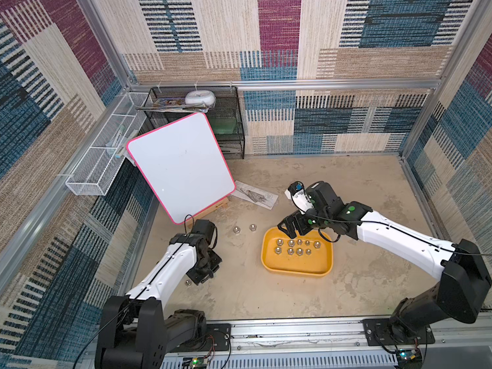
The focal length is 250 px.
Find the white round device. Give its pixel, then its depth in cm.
(204, 98), 90.2 cm
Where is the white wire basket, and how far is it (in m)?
(92, 175), 0.712 m
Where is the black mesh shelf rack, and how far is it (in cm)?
(169, 105), 92.7 cm
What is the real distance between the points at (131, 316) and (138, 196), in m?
0.68
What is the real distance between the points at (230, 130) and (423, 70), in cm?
76.6
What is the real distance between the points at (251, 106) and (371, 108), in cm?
51.6
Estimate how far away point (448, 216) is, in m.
0.97
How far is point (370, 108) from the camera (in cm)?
107.7
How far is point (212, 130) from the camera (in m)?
0.92
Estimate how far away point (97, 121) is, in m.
0.79
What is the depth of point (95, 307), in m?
0.77
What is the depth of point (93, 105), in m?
0.78
